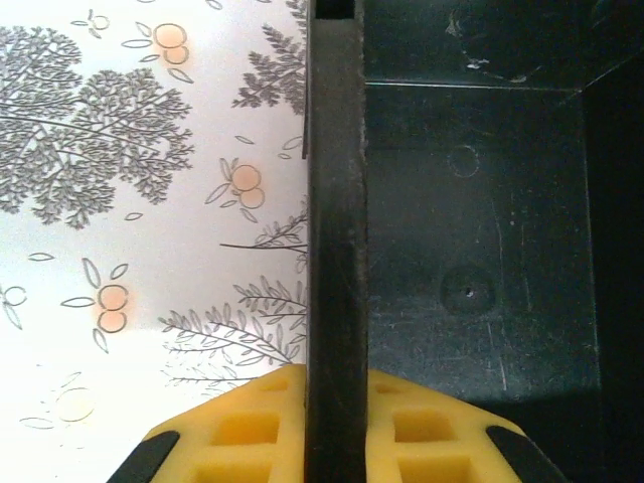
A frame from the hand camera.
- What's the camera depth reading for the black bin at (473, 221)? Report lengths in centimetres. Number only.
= 14.1
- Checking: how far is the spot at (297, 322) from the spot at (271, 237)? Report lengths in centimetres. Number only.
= 3.1
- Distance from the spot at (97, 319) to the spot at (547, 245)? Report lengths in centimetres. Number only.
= 16.1
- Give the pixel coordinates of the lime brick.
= not in this picture
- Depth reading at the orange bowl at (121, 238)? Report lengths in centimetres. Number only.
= not in frame
